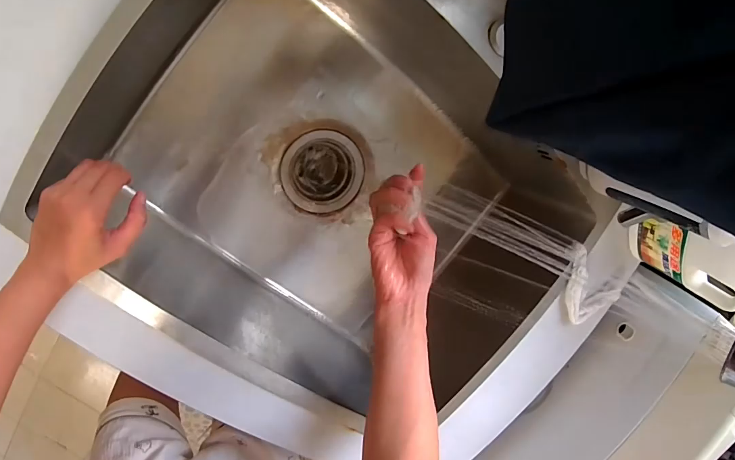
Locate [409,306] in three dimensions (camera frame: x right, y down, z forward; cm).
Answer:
(4.1, 7.3, 39.7)

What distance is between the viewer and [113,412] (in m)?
0.488

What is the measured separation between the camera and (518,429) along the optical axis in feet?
1.849

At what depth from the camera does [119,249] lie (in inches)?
11.58

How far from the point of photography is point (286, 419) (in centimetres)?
41.4

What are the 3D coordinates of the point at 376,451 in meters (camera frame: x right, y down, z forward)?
(0.016, 0.212, 0.361)

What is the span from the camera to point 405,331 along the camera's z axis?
1.286 ft

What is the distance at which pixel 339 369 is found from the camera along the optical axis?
1.699ft

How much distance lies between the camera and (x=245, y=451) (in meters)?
0.519

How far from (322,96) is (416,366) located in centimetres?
32.9

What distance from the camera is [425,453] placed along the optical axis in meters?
0.360

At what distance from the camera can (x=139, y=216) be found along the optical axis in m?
0.306

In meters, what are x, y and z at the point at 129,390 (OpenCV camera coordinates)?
(-0.377, 0.264, 0.556)
